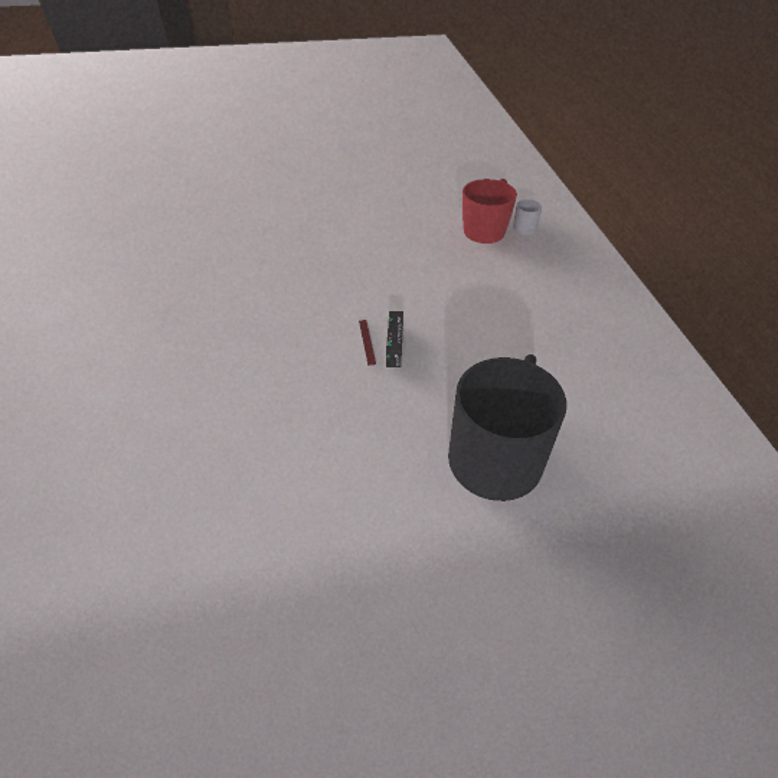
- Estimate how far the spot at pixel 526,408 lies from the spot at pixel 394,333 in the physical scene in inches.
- 6.5 in
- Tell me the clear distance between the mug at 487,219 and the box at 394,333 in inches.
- 7.7 in
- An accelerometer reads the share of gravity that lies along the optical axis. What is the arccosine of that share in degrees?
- 41°
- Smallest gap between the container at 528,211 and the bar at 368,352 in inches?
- 10.9 in
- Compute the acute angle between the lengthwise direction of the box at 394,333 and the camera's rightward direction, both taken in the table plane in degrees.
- 87°
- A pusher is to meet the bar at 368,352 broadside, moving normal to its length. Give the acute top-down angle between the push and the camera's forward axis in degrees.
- 80°
